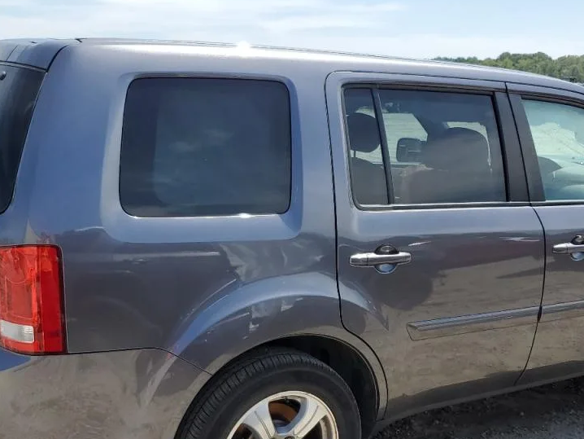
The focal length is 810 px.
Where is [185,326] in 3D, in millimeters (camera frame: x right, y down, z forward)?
(-358, 362, 2768)

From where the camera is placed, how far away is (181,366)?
2.76 meters

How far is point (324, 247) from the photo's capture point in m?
3.04

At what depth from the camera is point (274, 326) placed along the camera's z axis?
2912 millimetres

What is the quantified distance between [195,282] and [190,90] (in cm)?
68

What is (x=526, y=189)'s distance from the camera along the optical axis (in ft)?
12.0

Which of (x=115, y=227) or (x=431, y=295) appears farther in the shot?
(x=431, y=295)

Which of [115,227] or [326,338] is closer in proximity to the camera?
[115,227]

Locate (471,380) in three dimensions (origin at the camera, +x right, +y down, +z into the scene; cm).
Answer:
(81, 72, 359)

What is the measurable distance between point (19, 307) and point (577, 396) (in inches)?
133

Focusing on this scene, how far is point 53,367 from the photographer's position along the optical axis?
262 cm

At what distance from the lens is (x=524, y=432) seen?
416 centimetres

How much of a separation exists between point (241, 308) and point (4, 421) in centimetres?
85

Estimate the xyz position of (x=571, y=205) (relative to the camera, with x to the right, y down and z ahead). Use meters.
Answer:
(1.32, -0.07, 3.79)

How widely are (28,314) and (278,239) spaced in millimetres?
880

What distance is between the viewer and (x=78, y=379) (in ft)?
8.70

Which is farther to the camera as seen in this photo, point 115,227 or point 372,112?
point 372,112

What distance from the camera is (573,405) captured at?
179 inches

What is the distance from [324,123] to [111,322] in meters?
1.11

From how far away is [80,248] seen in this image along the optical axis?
8.57 ft

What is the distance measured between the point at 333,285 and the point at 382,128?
2.33ft
